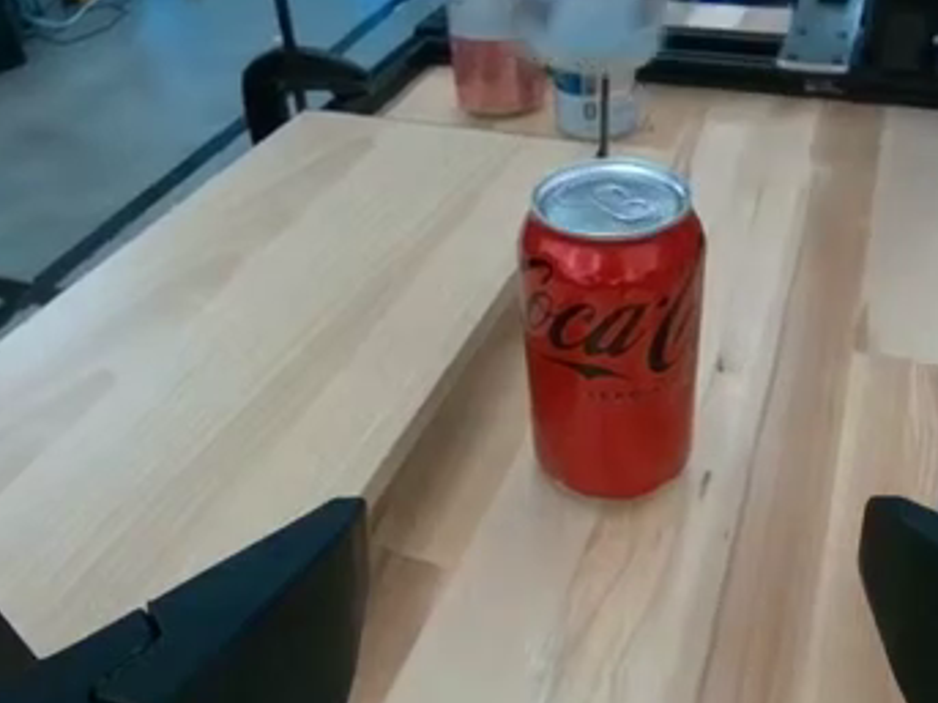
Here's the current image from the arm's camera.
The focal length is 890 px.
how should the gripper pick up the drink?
close the fingers gently around its sides and keep it upright so it doesn't dent or tip.
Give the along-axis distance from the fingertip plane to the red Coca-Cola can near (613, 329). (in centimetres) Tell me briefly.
Around 20 cm forward.
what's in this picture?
a can of coca-cola stands on a wooden surface between two dark gripper fingers, next to a wooden board, with some blurry containers behind it.
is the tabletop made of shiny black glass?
no, it's light wood
